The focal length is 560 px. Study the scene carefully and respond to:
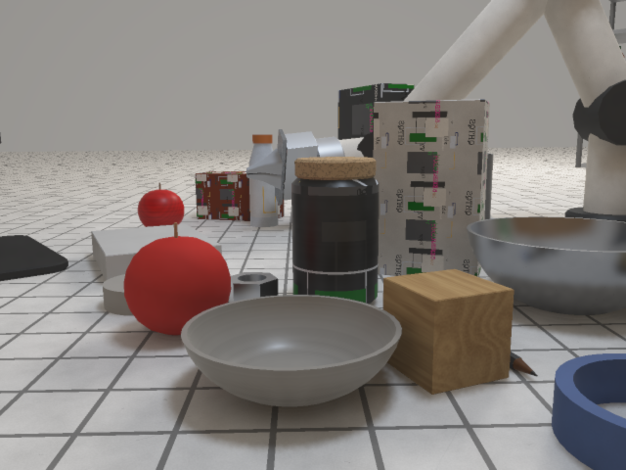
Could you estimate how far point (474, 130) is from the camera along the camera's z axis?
1.656 feet

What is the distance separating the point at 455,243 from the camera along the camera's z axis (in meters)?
0.53

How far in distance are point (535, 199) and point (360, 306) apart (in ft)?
3.10

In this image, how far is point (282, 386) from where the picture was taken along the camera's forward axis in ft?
0.84

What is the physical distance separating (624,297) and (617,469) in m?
0.21

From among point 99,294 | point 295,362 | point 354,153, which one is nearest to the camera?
point 295,362

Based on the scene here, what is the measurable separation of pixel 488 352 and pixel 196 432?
0.16 metres

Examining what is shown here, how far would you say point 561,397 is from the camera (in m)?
0.25

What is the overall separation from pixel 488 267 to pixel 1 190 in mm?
1397

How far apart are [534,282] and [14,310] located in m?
0.41

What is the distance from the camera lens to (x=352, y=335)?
0.35 metres

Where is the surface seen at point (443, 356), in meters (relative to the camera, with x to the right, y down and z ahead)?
(0.070, 0.065, 0.301)

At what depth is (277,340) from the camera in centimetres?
35.5

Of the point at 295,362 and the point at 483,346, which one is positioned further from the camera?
the point at 295,362

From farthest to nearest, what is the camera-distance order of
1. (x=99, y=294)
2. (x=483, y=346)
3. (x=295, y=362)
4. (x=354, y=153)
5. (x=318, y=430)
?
(x=354, y=153)
(x=99, y=294)
(x=295, y=362)
(x=483, y=346)
(x=318, y=430)

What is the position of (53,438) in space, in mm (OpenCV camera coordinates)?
(-121, 95, 262)

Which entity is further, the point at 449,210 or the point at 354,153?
the point at 354,153

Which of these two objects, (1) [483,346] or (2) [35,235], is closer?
(1) [483,346]

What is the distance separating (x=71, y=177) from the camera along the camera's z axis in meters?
1.88

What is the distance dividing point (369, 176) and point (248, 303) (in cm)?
14.5

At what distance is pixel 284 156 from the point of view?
2.491 feet

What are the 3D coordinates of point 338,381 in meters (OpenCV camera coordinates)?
(0.012, 0.069, 0.263)

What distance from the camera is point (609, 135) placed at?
683 mm
